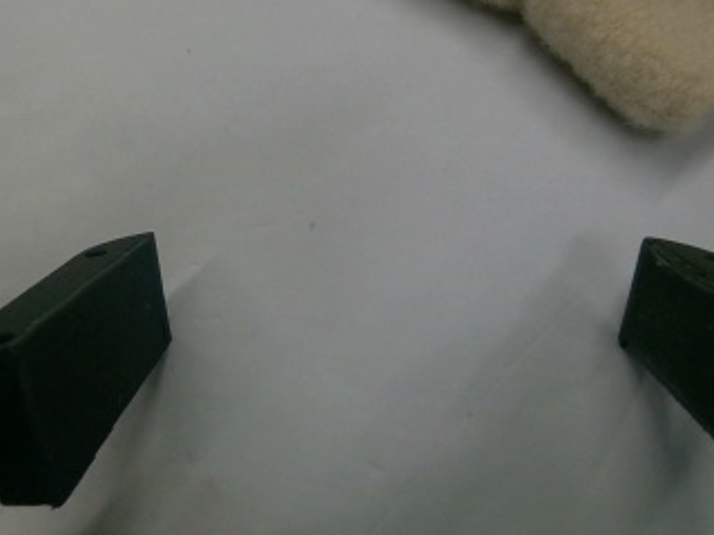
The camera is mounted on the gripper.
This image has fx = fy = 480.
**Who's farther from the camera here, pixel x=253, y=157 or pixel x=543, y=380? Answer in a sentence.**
The more distant is pixel x=253, y=157.

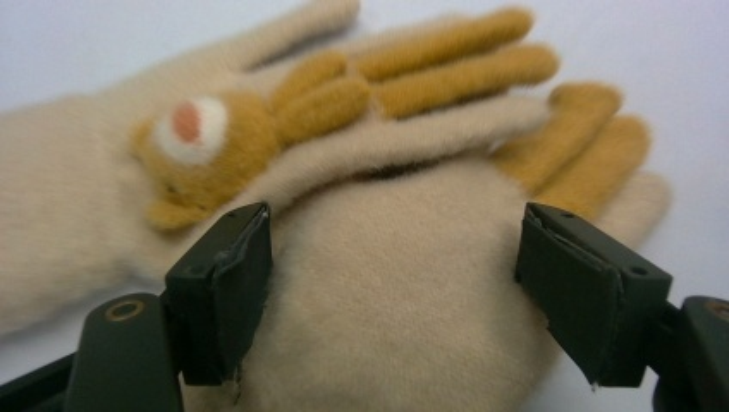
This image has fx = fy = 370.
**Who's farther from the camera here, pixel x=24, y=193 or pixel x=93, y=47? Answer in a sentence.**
The more distant is pixel x=93, y=47.

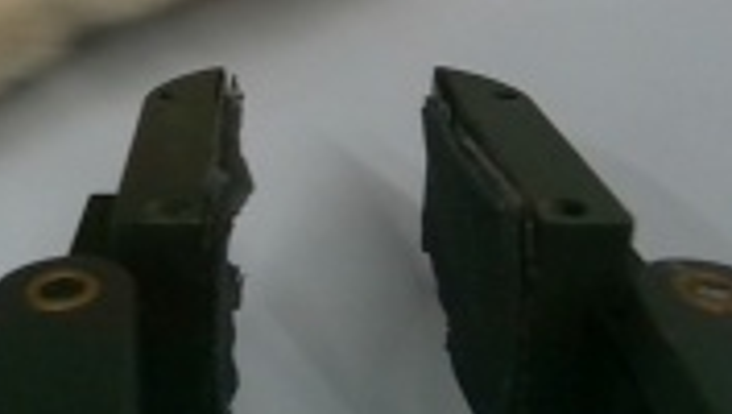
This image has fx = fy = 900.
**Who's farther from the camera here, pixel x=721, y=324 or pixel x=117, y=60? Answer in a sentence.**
The more distant is pixel x=117, y=60.

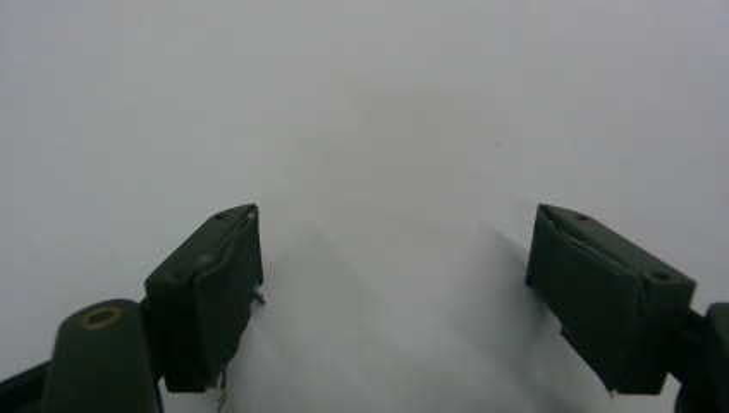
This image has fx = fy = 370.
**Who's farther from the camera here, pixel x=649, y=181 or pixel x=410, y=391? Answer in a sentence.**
The more distant is pixel x=649, y=181.

